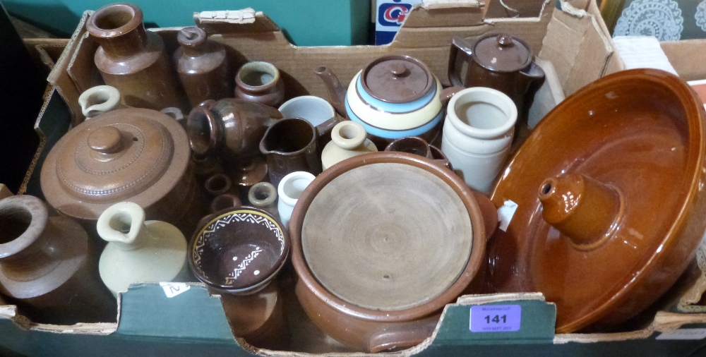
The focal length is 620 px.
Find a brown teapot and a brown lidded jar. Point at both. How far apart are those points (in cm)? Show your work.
Brown teapot: at (495, 65), depth ≈ 84.1 cm
Brown lidded jar: at (124, 168), depth ≈ 73.9 cm
Gap in the image plane ≈ 48.6 cm
Depth gap = 84.1 − 73.9 = 10.2 cm
Distance = √(gap in the image plane² + depth gap²) = √(48.6² + 10.2²) = 49.7 cm
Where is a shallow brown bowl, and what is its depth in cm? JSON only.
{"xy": [238, 250], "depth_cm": 78.7}
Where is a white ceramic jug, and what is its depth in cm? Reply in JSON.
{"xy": [479, 135], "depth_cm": 76.4}
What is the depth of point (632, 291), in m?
0.573
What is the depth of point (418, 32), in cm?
92.6
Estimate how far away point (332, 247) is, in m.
0.687
